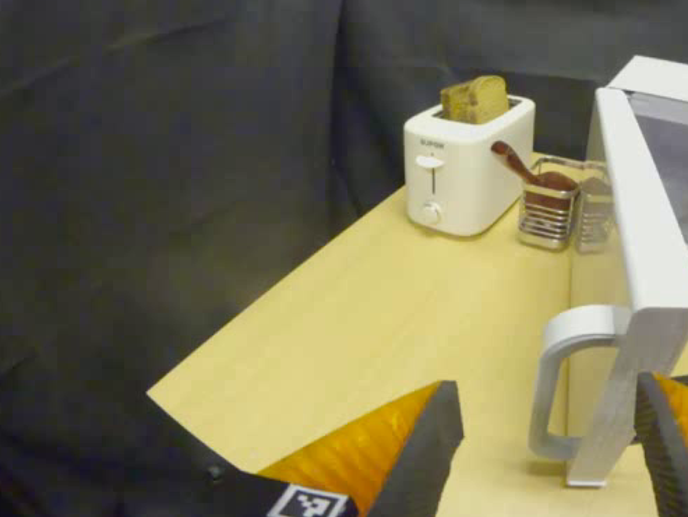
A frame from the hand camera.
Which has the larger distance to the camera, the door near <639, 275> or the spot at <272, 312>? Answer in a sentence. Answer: Of the door near <639, 275> and the spot at <272, 312>, the one sitting further away is the spot at <272, 312>.
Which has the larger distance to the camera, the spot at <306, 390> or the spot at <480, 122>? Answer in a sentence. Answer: Of the spot at <306, 390> and the spot at <480, 122>, the one sitting further away is the spot at <480, 122>.
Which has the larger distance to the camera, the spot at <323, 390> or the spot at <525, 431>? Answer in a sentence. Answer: Of the spot at <323, 390> and the spot at <525, 431>, the one sitting further away is the spot at <323, 390>.
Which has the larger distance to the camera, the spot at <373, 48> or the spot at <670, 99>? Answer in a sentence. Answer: Of the spot at <373, 48> and the spot at <670, 99>, the one sitting further away is the spot at <373, 48>.
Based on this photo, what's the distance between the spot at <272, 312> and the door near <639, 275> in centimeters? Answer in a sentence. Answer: The door near <639, 275> lies at a distance from the spot at <272, 312> of about 49.1 cm.
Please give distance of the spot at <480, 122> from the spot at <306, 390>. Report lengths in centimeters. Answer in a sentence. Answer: From the spot at <480, 122> to the spot at <306, 390> it is 48.4 cm.
